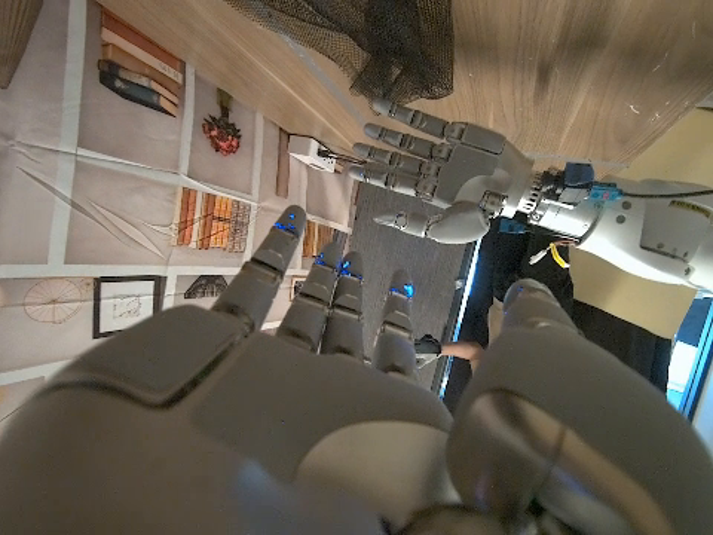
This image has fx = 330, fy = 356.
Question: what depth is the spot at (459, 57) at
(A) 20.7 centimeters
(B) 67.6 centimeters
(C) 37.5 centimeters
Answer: C

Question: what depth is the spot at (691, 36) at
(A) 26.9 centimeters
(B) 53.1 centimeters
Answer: A

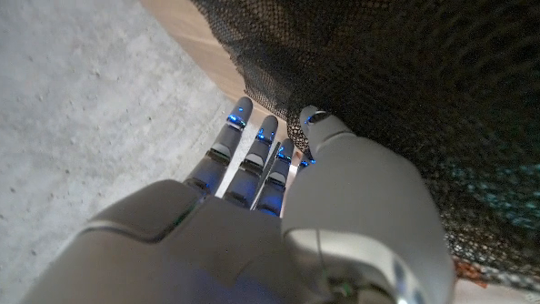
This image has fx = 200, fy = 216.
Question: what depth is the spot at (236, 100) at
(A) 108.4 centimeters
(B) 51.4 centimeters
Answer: B

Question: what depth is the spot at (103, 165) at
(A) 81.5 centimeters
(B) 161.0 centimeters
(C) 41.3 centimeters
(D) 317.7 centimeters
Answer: C

